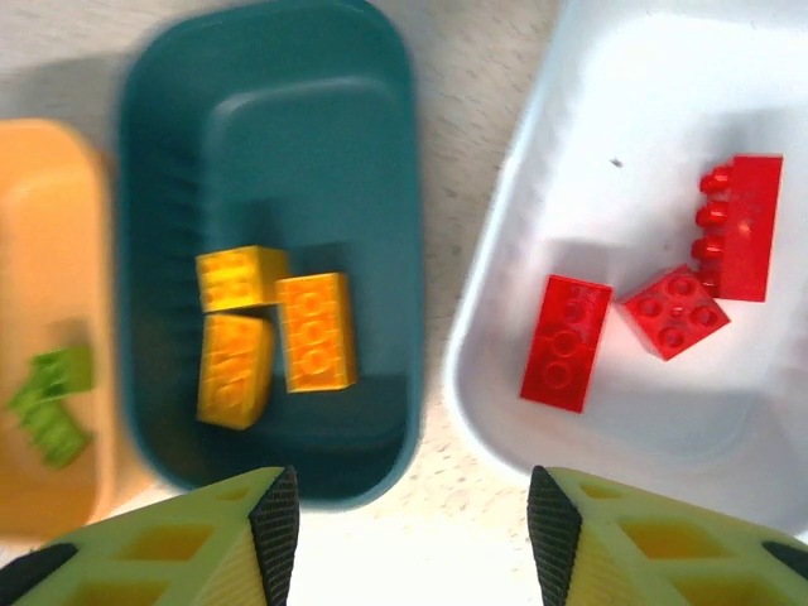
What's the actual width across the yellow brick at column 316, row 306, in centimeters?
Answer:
Close to 3.8 centimeters.
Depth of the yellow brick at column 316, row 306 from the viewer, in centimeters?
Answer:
The yellow brick at column 316, row 306 sits about 27.6 centimeters away.
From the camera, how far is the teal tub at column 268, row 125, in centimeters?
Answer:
Around 30.3 centimeters.
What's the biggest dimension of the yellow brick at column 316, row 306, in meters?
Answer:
Maybe 0.063 meters.
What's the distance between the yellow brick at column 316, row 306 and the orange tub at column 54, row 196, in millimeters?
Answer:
Just about 223 millimeters.
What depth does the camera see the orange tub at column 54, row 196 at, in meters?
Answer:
The depth is 0.344 meters.
